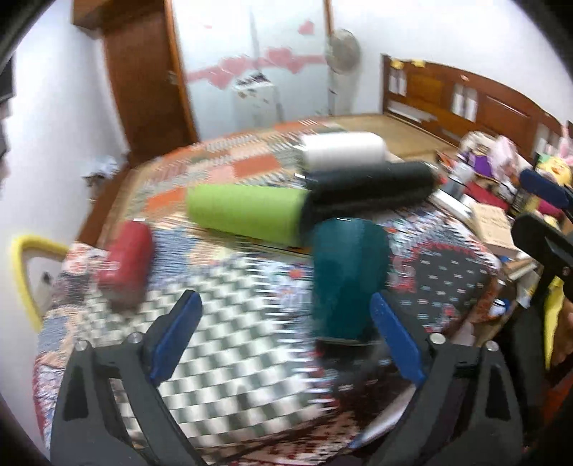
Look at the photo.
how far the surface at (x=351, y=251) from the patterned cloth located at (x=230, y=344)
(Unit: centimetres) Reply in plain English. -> As the crow flies, the surface at (x=351, y=251) to the patterned cloth located at (x=230, y=344) is 13.5 centimetres.
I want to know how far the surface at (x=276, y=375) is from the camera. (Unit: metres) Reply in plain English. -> In camera coordinates, the surface at (x=276, y=375) has a depth of 0.151 metres.
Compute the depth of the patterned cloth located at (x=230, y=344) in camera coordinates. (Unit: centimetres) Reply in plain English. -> From the lens, the patterned cloth located at (x=230, y=344) is about 17.6 centimetres away.
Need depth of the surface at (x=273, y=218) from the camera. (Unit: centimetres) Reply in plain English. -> The depth of the surface at (x=273, y=218) is 22.9 centimetres.
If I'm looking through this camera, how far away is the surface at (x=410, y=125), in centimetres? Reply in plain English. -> The z-distance from the camera to the surface at (x=410, y=125) is 126.6 centimetres.
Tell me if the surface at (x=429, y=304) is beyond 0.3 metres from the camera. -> no
